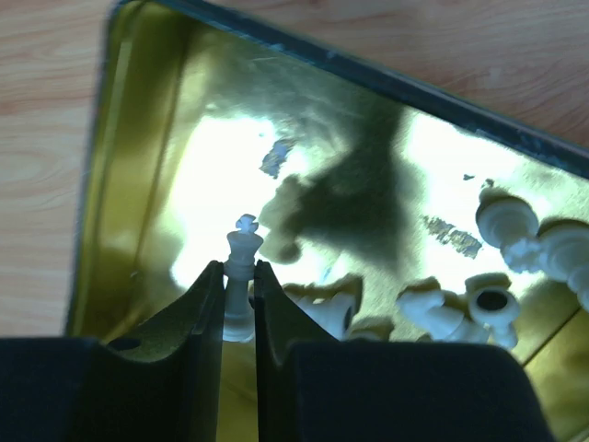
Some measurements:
depth of the gold tin at (137,110)
I need it in millimetres. Return JSON. -> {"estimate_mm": 128}
Estimate how far from the lens the white king at (241,249) is. I need it in millimetres. Return JSON. -> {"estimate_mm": 136}
how far the gold tin at (137,110) from the spot at (294,162)
I need it in millimetres. Return JSON. -> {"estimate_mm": 61}
